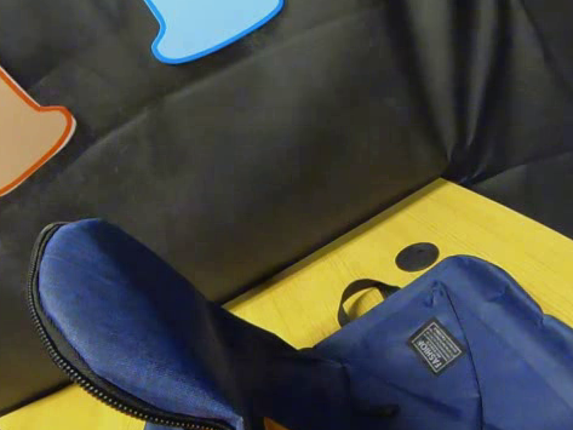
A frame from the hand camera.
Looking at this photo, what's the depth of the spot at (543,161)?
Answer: Maybe 57.7 cm.
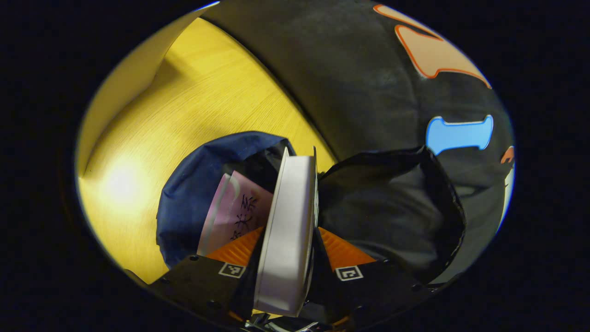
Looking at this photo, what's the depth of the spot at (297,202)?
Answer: Maybe 11.5 cm.
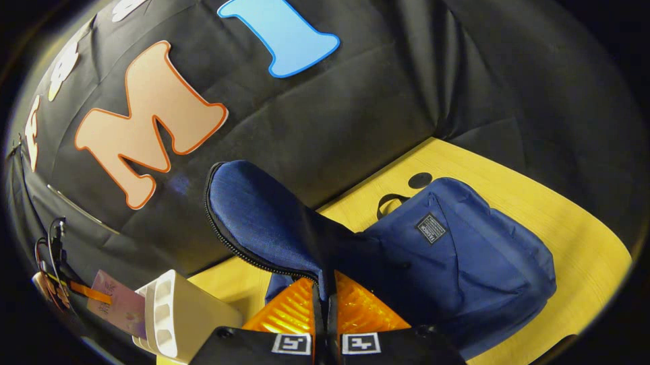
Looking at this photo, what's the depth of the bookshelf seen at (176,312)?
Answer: Maybe 23.1 cm.
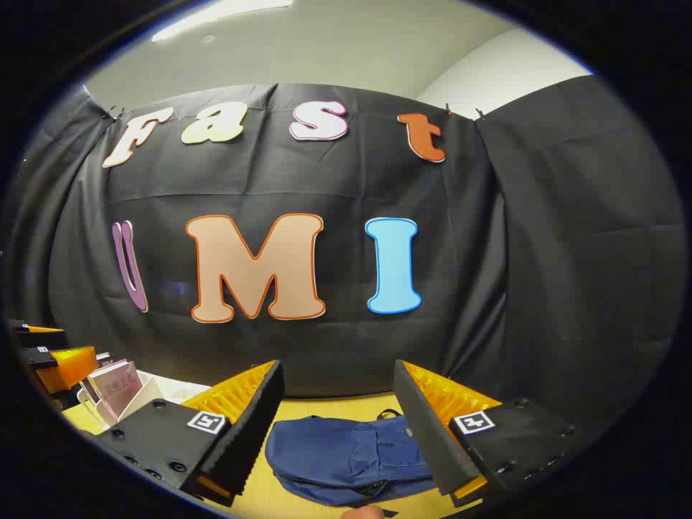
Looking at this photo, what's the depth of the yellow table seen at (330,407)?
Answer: Maybe 59.2 cm.
